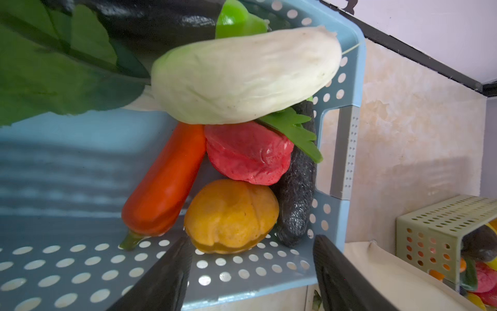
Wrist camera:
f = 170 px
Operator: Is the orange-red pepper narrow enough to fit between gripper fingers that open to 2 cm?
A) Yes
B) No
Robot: B
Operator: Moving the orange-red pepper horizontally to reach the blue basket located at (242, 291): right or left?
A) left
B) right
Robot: B
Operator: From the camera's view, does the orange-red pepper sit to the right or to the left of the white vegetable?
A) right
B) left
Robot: B
